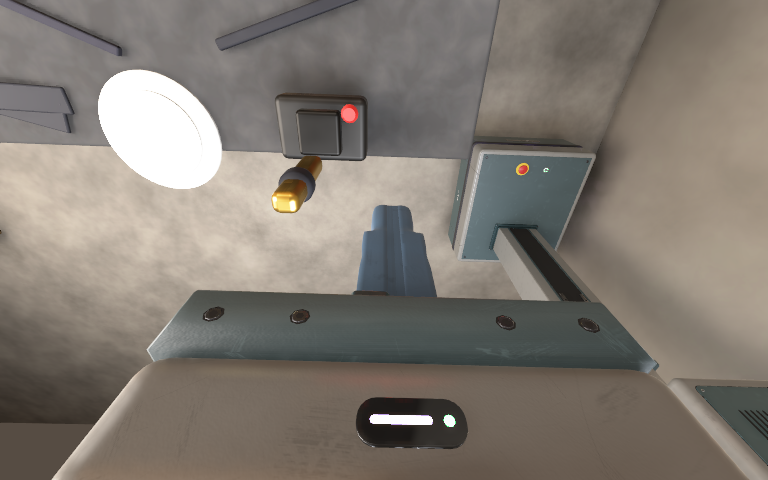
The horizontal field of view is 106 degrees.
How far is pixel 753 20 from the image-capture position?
0.78 meters

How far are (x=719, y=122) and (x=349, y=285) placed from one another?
5.282 feet

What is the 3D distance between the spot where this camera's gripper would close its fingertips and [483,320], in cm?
9.9

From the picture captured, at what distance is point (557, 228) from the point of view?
123.6 cm

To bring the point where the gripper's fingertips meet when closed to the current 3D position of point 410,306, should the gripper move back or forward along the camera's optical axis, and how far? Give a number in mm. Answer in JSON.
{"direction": "back", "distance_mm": 89}

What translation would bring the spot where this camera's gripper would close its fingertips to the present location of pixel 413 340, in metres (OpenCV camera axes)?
(0.003, 0.033, -0.098)

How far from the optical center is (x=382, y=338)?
66mm

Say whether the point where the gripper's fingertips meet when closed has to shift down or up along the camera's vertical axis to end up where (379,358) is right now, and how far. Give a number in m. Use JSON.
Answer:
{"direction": "down", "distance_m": 0.036}

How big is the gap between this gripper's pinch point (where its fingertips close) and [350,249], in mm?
1457

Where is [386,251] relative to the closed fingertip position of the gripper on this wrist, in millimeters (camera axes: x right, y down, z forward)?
(-3, 15, -45)

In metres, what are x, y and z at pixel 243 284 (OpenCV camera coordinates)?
(-0.843, 0.267, 1.741)

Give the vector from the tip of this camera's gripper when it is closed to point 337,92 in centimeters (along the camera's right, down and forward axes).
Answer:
(-7.7, -22.0, 29.1)

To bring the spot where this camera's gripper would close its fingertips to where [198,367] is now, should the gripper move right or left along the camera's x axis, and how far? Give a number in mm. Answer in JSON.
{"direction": "left", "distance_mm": 41}

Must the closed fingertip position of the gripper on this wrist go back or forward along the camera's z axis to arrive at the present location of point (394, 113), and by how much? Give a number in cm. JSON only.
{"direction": "forward", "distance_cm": 30.7}

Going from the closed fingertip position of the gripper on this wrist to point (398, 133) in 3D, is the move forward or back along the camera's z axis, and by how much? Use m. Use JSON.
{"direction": "forward", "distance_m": 0.323}

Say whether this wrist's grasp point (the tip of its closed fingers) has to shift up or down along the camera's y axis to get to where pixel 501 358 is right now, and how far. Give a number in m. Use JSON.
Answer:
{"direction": "down", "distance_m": 0.036}

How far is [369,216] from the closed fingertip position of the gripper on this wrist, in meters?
1.34

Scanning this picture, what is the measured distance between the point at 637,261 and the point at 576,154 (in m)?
0.47

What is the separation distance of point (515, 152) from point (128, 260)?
2.07 meters

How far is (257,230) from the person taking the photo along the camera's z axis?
5.064 ft
